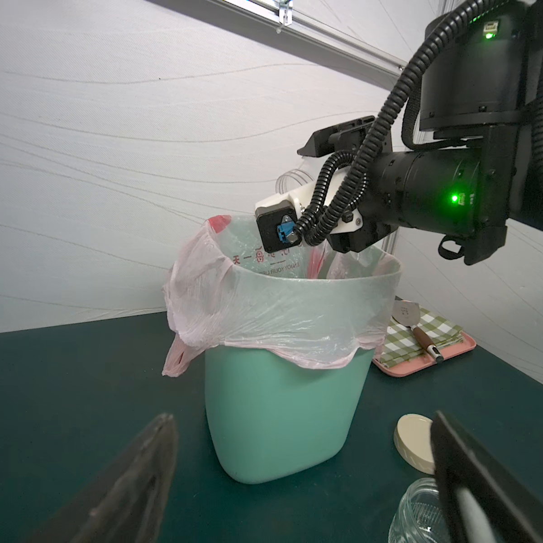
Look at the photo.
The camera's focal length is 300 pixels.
[INFO] the mint-green bin @ (277, 414) horizontal side vs hand: left
[INFO] the pink plastic bag @ (272, 315) depth estimate: 26.6 centimetres
[INFO] lateral move to align with the pink plastic bag @ (272, 315): left: 2.6 centimetres
[INFO] jaw tips to the mint-green bin @ (277, 414) forward along the tool axis: 15.3 centimetres
